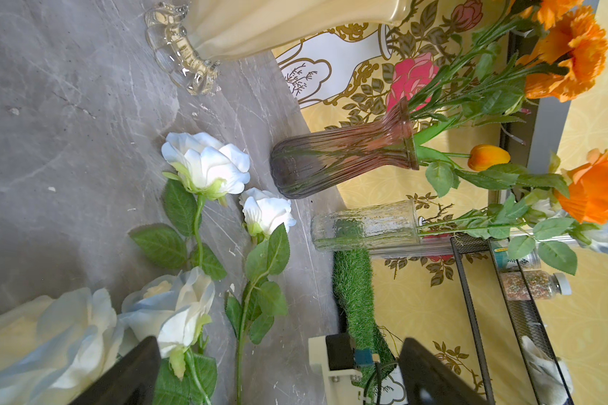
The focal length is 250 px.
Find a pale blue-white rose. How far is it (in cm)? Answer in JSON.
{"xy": [211, 166], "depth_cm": 23.3}
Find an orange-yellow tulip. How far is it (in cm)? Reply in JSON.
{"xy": [489, 155], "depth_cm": 32.7}
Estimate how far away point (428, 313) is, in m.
0.77
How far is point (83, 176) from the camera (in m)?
0.19
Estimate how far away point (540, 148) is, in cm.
39.7
